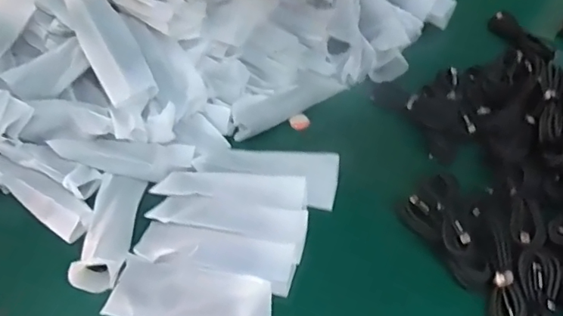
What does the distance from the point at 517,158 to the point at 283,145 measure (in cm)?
26.4

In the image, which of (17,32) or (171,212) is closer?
(171,212)

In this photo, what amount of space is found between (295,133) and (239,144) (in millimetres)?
70

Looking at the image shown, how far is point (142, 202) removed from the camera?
54.3 cm

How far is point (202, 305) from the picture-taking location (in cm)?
45.4

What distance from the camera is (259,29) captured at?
0.60m

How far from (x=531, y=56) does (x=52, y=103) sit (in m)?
0.58

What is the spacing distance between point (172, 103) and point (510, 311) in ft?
1.31

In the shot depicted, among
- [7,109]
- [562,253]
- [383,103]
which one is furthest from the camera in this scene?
[383,103]

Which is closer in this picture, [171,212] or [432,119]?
[171,212]

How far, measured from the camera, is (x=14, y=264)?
61.4 centimetres

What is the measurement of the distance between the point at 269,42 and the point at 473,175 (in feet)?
0.93

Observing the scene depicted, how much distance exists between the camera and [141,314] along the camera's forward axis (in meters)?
0.46

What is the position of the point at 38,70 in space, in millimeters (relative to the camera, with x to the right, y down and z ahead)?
(-273, -98, 586)

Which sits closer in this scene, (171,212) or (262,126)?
(171,212)

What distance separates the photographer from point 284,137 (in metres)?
0.62

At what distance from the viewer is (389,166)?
57.4cm

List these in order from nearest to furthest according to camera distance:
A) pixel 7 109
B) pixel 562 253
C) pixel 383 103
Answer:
pixel 562 253
pixel 7 109
pixel 383 103

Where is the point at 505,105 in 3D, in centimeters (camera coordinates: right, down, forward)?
(26.0, -6.1, 57.1)

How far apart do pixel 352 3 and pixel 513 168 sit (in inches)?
11.27

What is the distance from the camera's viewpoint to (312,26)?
62.0 centimetres

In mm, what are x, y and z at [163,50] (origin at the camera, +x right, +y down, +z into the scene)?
(-130, -119, 570)

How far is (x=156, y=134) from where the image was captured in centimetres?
56.5
